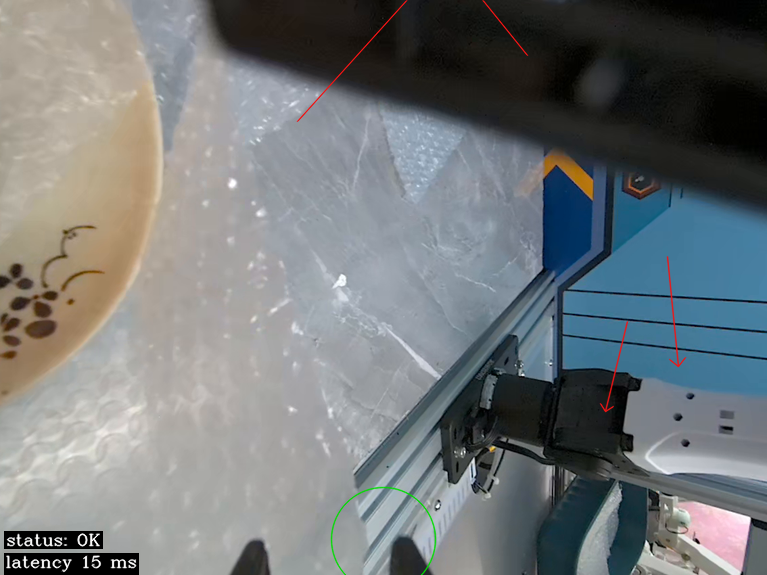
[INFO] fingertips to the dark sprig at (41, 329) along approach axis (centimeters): 6.4
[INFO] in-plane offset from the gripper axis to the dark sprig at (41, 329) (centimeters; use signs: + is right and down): (-9.3, -1.6)
